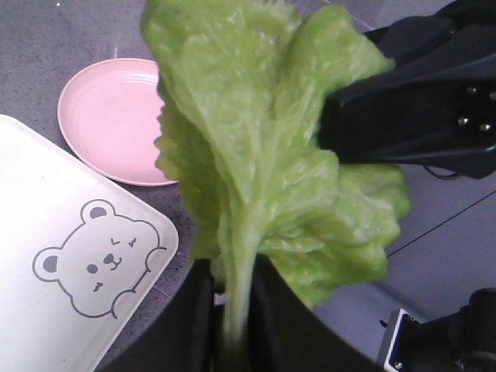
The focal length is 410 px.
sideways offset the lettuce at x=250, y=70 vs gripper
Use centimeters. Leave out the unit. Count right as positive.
0.7
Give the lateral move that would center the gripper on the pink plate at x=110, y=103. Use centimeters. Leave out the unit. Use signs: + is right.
-14.2
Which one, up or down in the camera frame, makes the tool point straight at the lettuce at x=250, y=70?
up
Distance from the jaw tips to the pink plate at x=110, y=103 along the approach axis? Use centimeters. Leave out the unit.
42.4
